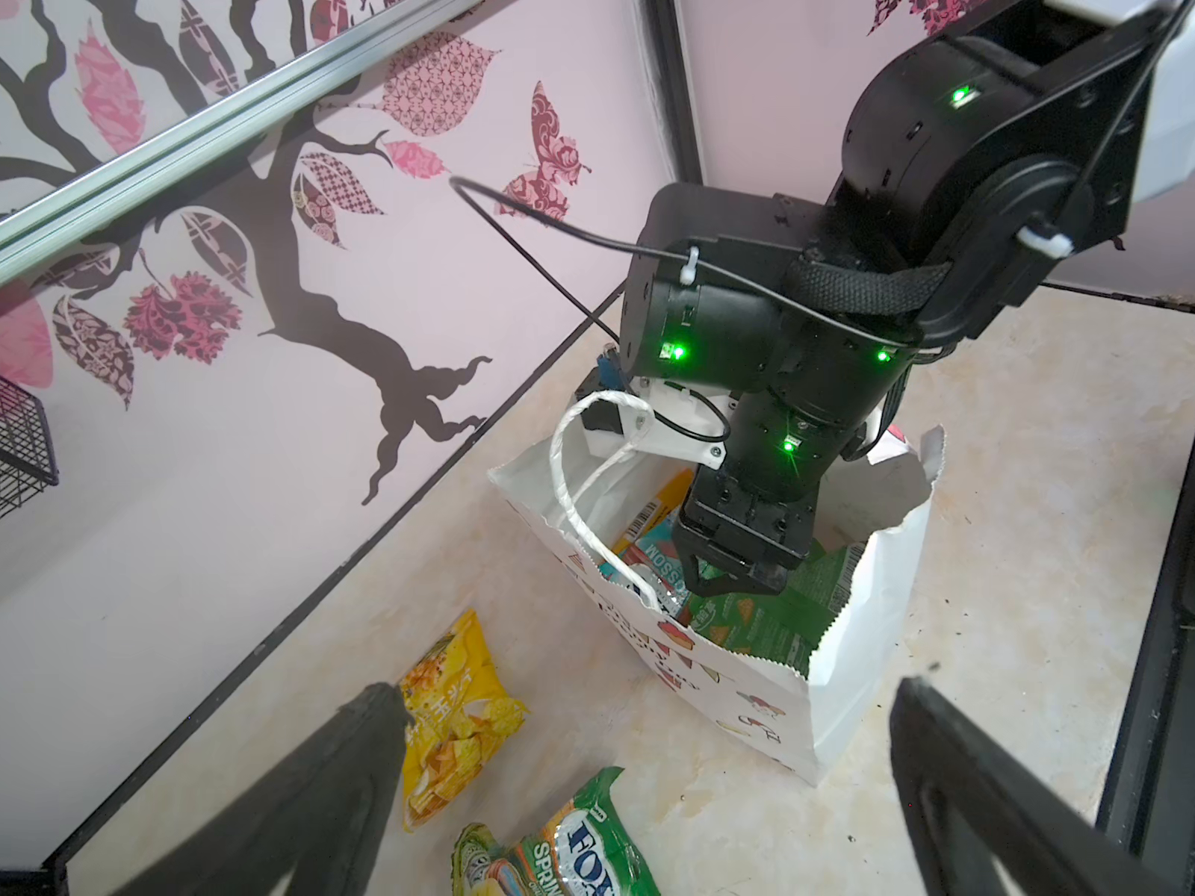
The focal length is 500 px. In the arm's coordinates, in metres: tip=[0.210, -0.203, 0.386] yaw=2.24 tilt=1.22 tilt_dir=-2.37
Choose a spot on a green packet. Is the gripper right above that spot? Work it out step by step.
Green packet: at (580, 856)
Spot straight below the gripper: (785, 864)
Gap right in the picture ≈ -0.138 m
Gap up in the picture ≈ 0.005 m
Picture right, in the arm's axes = (cos(yaw), sin(yaw)) = (cos(2.24), sin(2.24)) = (-0.620, 0.784)
Picture up, in the arm's axes = (-sin(yaw), cos(yaw)) = (-0.784, -0.620)
Move = gap right × picture right + gap up × picture up = -0.138 × (-0.620, 0.784) + 0.005 × (-0.784, -0.620) = (0.082, -0.111) m
Goal = tip + move = (0.210, -0.203) + (0.082, -0.111) = (0.292, -0.314) m
Distance to move = √(0.082² + (-0.111)²) = 0.138 m
Lined up (within 0.02 m)? 0.138 ≥ 0.02, so no
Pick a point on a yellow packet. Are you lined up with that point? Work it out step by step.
Yellow packet: at (465, 714)
Spot straight below the gripper: (785, 864)
Gap right in the picture ≈ -0.259 m
Gap up in the picture ≈ 0.103 m
Picture right, in the arm's axes = (cos(yaw), sin(yaw)) = (cos(2.24), sin(2.24)) = (-0.620, 0.784)
Picture up, in the arm's axes = (-sin(yaw), cos(yaw)) = (-0.784, -0.620)
Move = gap right × picture right + gap up × picture up = -0.259 × (-0.620, 0.784) + 0.103 × (-0.784, -0.620) = (0.080, -0.267) m
Goal = tip + move = (0.210, -0.203) + (0.080, -0.267) = (0.290, -0.470) m
Distance to move = √(0.080² + (-0.267)²) = 0.279 m
Lined up (within 0.02 m)? 0.279 ≥ 0.02, so no
